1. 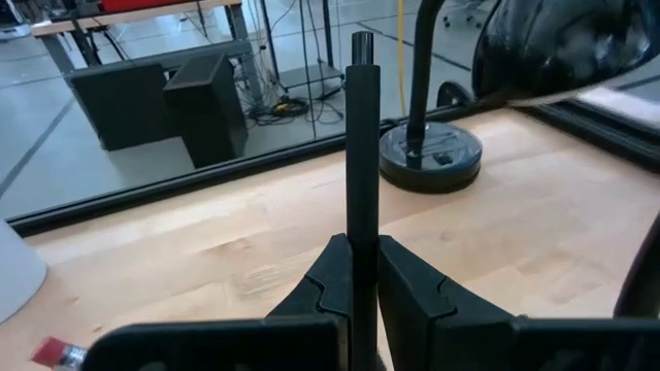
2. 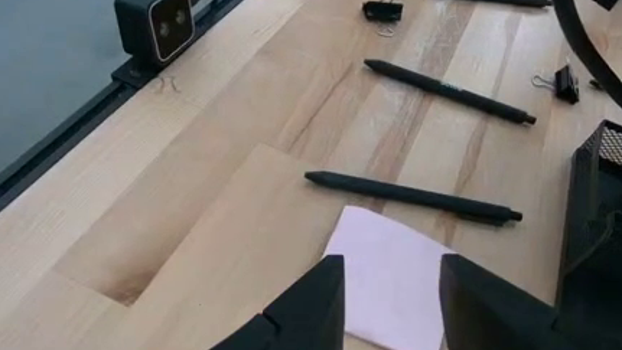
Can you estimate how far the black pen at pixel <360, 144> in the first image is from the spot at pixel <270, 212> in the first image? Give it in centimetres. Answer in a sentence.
In the real scene, the spot at pixel <270, 212> in the first image and the black pen at pixel <360, 144> in the first image are separated by 29.9 cm, point to point.
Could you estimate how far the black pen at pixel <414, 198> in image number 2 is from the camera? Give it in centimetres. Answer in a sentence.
Looking through the camera, the black pen at pixel <414, 198> in image number 2 is about 29.8 cm away.
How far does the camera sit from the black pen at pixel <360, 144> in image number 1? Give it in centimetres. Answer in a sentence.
In camera coordinates, the black pen at pixel <360, 144> in image number 1 has a depth of 9.7 cm.
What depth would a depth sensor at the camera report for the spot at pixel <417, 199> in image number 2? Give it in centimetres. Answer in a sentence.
The depth at the spot at pixel <417, 199> in image number 2 is 29.8 cm.
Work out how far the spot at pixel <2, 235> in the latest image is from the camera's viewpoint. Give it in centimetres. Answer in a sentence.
The camera sees the spot at pixel <2, 235> in the latest image at a depth of 25.1 cm.
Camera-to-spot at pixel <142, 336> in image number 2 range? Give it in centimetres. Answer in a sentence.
The estimated depth of the spot at pixel <142, 336> in image number 2 from the camera is 22.8 cm.
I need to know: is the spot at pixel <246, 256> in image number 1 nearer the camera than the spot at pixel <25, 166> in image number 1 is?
Yes
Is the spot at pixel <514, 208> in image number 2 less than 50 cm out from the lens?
Yes
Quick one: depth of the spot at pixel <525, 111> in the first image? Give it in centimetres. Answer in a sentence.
Looking through the camera, the spot at pixel <525, 111> in the first image is about 51.6 cm away.
